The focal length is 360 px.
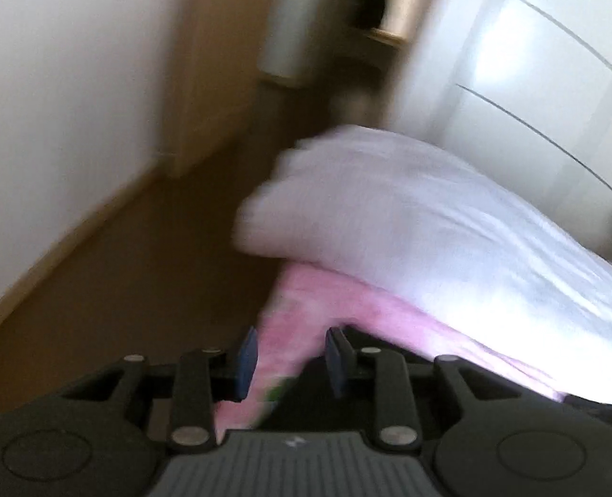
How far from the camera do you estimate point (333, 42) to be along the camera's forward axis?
10.660 ft

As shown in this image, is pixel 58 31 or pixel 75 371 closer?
pixel 58 31

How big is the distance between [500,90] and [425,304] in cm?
159.6

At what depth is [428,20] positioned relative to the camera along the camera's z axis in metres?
1.472

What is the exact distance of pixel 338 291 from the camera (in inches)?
24.72

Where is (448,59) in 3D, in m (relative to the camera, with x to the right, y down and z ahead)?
(0.761, -0.996, 1.572)

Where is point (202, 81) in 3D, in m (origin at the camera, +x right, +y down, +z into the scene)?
(-0.462, -0.754, 1.417)

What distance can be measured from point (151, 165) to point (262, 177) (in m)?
0.577

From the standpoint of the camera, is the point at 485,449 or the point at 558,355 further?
the point at 558,355

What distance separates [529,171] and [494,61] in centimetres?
68.5

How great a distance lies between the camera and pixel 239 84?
5.876ft

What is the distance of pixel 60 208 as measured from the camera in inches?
40.49

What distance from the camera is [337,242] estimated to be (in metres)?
0.645

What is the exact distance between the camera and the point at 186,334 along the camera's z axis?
3.551 feet

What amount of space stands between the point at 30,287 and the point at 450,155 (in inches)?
57.96

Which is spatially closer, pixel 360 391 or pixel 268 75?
pixel 360 391

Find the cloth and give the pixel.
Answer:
(378, 342)

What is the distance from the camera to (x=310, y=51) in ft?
9.220
